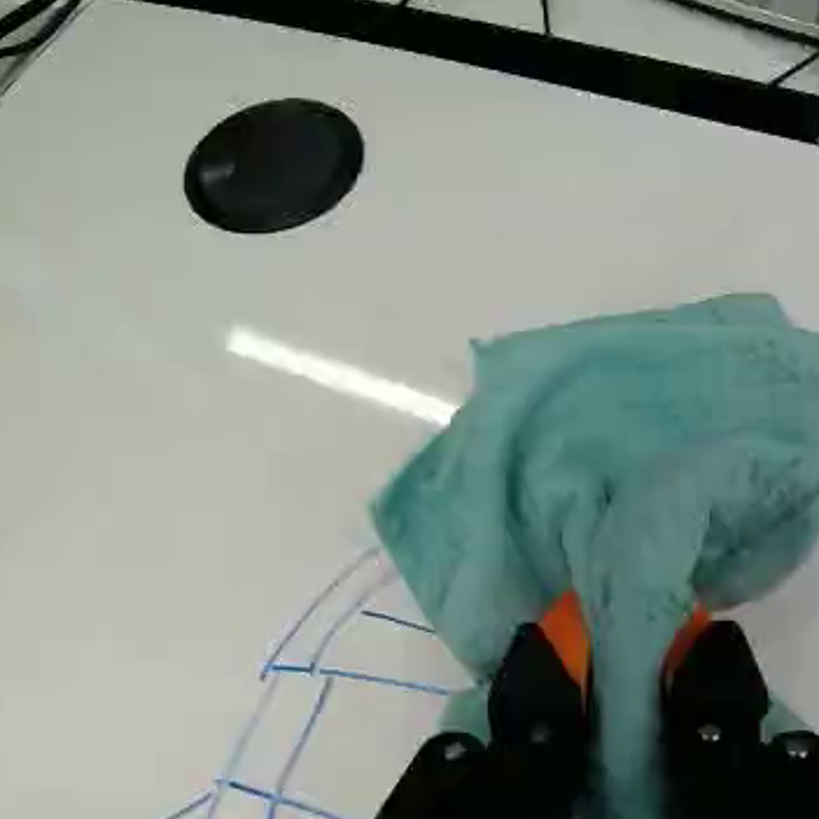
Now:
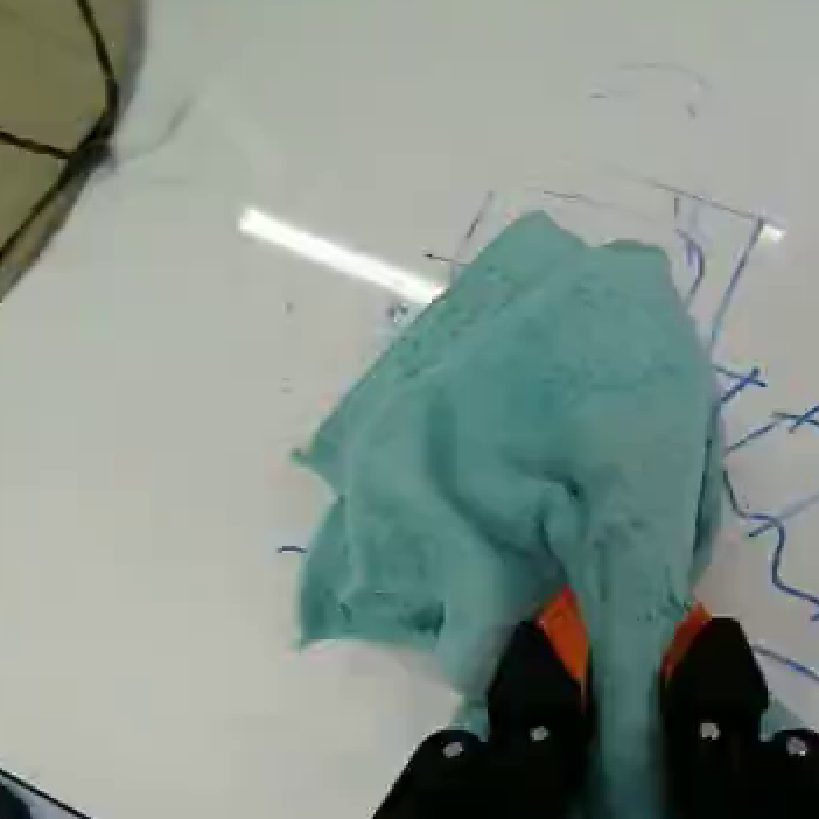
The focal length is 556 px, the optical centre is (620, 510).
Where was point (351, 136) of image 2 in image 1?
[163, 613]
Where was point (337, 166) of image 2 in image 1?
[143, 658]
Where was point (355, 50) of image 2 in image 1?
[178, 489]
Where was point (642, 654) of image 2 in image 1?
moved
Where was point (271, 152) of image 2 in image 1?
[68, 639]
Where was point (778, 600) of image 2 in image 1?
out of view
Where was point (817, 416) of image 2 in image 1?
out of view
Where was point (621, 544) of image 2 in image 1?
moved
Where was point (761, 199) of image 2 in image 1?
hidden
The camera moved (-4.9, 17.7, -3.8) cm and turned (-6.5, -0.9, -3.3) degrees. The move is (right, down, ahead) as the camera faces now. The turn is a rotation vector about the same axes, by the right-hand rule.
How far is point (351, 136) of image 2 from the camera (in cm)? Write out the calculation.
Match in image 1: (163, 613)
Lens distortion: small
With the camera's turn undone = (163, 613) rotated by (6.5, 0.9, 3.3) degrees = (179, 523)
Disparity in y = 523 − 136 = 387 px
Pixels from centre = 523 − 510 = 13 px
Depth = (focal length × move down − pixels from centre × move ahead) ÷ disparity = (556 × 17.7 − 13 × (-3.8)) ÷ 387 = (9841.2 − (-49.4)) ÷ 387 = 9890.6 ÷ 387 = 25.6 cm
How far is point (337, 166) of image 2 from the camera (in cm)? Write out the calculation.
Match in image 1: (143, 658)
Lens distortion: small
With the camera's turn undone = (143, 658) rotated by (6.5, 0.9, 3.3) degrees = (162, 564)
Disparity in y = 564 − 166 = 398 px
Pixels from centre = 564 − 510 = 54 px
Depth = (focal length × move down − pixels from centre × move ahead) ÷ disparity = (556 × 17.7 − 54 × (-3.8)) ÷ 398 = (9841.2 − (-205.2)) ÷ 398 = 10046.4 ÷ 398 = 25.2 cm
